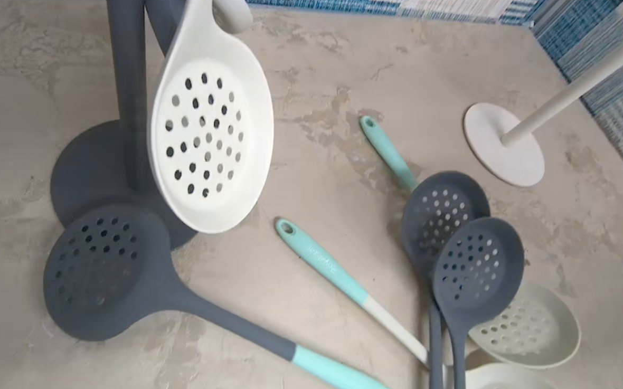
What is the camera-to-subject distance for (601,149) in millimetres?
669

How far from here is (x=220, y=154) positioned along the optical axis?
22.0cm

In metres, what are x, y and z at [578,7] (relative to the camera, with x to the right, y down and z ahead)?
(0.525, -0.339, 0.786)

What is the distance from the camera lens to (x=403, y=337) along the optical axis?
33.0 centimetres

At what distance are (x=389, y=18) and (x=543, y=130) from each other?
1.012 ft

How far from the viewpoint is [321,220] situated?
376 millimetres

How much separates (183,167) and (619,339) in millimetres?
553

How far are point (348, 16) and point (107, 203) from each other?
45.3 cm

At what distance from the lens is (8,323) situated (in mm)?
232

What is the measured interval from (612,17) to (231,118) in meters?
0.834

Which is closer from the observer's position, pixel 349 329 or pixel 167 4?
pixel 167 4

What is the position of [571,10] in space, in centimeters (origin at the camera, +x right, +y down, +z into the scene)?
(51.7, -33.9, 79.5)

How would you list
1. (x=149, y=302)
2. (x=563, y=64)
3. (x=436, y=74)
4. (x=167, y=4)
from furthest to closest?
(x=563, y=64)
(x=436, y=74)
(x=149, y=302)
(x=167, y=4)

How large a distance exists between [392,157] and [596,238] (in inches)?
13.41

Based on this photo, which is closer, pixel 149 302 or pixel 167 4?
pixel 167 4

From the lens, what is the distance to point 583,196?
0.580 meters

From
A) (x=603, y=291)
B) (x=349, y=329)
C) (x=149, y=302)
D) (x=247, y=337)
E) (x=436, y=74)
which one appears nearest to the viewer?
(x=149, y=302)

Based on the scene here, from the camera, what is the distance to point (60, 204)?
0.283 meters

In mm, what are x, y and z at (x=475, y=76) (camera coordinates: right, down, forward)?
(270, -179, 637)

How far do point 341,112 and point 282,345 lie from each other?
0.297 m

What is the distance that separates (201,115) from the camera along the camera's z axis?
0.201 m

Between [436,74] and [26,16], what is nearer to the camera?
[26,16]

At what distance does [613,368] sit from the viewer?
42.8cm
